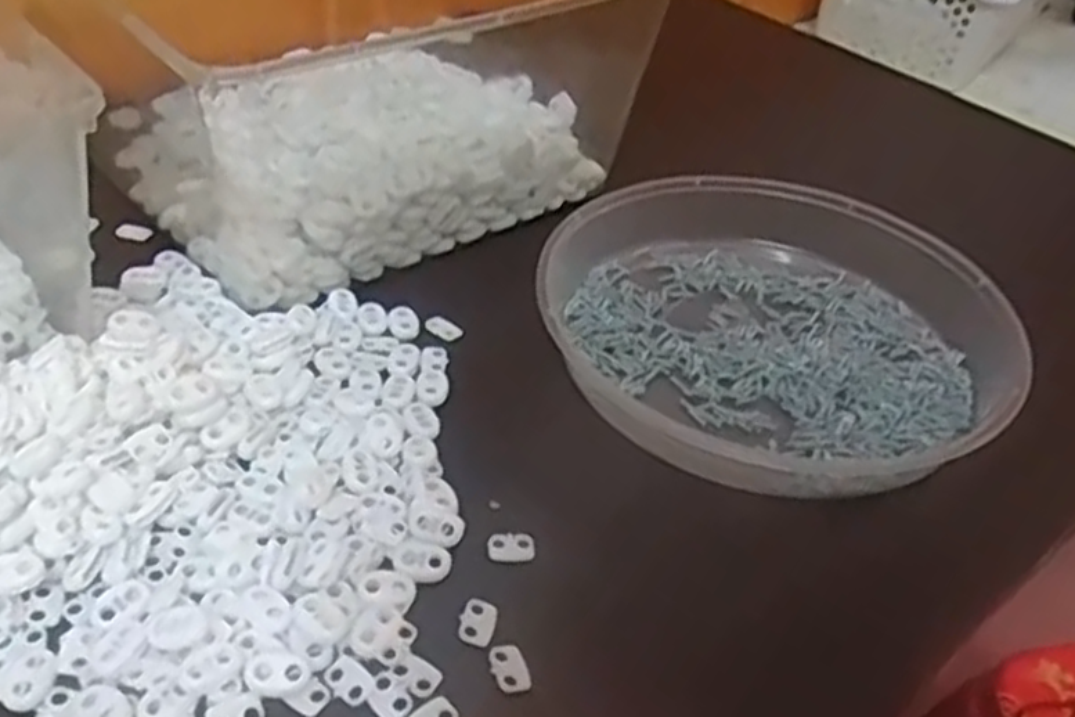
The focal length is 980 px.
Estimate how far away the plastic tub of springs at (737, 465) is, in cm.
49.6
